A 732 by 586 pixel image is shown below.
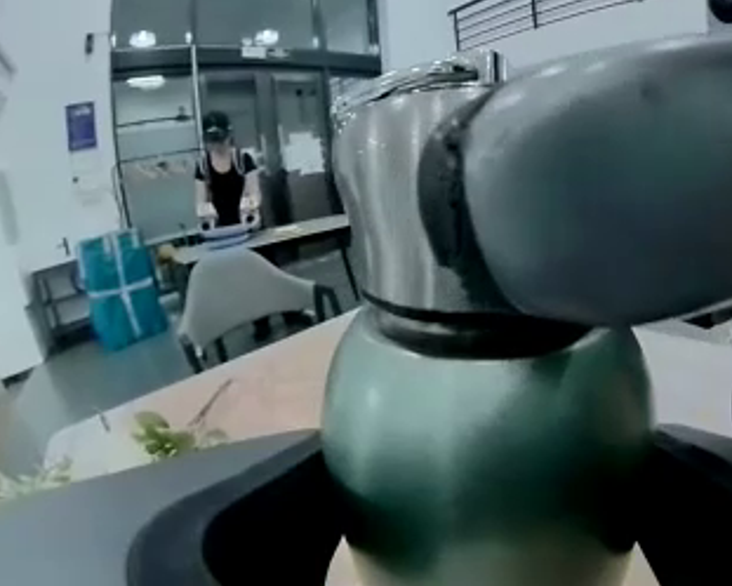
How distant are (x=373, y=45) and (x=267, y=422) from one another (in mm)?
5891

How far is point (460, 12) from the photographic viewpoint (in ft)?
15.67

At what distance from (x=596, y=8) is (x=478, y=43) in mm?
2090

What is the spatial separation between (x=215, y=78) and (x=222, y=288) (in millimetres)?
3843

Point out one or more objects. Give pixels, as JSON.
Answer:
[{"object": "green bottle", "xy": [481, 455]}]

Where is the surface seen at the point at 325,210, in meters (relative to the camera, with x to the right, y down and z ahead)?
(-0.577, -1.122, 4.989)

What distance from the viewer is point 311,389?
0.46 meters

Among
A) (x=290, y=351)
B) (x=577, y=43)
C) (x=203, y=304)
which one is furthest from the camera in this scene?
(x=577, y=43)

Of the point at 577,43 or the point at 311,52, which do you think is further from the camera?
the point at 311,52

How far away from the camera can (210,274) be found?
1.31 metres

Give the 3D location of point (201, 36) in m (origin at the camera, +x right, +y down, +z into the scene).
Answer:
(-2.160, -2.894, 3.704)

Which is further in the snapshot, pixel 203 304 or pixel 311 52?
pixel 311 52

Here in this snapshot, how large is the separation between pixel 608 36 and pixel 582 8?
0.58m

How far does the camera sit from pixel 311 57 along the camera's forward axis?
4.36 meters

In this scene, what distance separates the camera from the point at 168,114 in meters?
3.75

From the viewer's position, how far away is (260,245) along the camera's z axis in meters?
1.87

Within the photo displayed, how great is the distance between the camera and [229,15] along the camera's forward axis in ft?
12.43

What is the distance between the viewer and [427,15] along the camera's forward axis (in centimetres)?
475.3
